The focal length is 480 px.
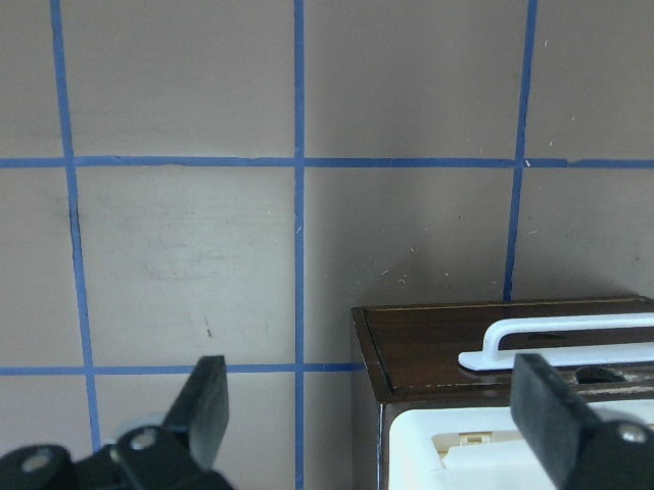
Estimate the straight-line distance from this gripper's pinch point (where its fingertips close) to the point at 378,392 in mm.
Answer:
211

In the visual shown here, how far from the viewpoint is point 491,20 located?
19.42 inches

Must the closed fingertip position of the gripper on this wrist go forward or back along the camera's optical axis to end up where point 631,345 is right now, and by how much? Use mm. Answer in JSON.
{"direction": "forward", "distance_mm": 245}

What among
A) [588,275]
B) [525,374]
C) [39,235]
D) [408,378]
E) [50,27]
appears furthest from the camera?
[588,275]

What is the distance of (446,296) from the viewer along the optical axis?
54.6cm

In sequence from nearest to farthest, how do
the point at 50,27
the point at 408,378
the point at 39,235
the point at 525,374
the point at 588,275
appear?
the point at 525,374 < the point at 408,378 < the point at 50,27 < the point at 39,235 < the point at 588,275

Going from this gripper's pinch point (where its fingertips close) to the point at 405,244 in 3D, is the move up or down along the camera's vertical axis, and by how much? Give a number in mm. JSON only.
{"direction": "up", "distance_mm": 38}

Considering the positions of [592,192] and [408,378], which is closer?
[408,378]

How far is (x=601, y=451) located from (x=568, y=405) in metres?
0.020

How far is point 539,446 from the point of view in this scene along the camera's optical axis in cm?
12.4

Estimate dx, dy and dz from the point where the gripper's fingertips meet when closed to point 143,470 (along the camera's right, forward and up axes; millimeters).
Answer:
(-47, -72, -3)

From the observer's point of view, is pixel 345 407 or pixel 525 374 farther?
pixel 345 407

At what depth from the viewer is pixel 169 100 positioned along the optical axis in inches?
19.37

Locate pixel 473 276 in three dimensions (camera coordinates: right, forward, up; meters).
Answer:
(0.157, 0.543, -0.037)

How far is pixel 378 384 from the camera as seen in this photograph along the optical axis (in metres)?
0.368

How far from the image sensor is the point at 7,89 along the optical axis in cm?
48.1

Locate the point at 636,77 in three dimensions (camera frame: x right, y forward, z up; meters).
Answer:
(0.324, 0.511, 0.180)

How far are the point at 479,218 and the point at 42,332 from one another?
50.2 cm

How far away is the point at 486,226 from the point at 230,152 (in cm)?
29.1

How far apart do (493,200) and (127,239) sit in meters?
0.401

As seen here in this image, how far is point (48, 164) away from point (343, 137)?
1.016ft

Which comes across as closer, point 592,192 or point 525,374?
point 525,374

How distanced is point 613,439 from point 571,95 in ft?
1.648

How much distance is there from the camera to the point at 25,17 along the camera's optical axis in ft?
1.543

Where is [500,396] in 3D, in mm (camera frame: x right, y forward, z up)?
(119, 344, -110)

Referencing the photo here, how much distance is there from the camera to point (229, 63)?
1.602 ft

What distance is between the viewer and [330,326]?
54.6 cm
